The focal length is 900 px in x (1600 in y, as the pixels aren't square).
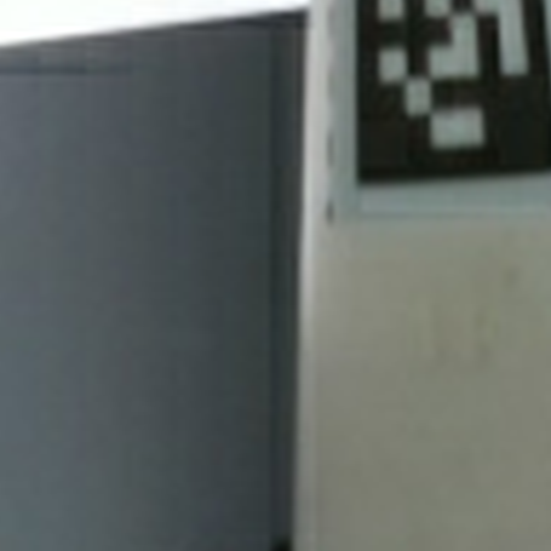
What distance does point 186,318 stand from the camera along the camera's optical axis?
301mm

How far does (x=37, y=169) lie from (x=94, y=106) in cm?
2.6

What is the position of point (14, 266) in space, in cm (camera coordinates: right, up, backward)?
(-8.0, 0.2, -30.0)

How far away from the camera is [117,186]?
276mm

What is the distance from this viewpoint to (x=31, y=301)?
307mm

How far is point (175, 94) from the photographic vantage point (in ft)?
0.841

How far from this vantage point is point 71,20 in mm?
205

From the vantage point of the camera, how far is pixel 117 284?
0.298 m

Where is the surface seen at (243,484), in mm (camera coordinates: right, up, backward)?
(-11, -43, -341)

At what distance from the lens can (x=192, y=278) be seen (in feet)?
0.954

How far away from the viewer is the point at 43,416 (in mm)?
335

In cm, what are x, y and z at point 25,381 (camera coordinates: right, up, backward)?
(-8.3, -2.0, -32.7)

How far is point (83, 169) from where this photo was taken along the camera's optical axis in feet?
0.903
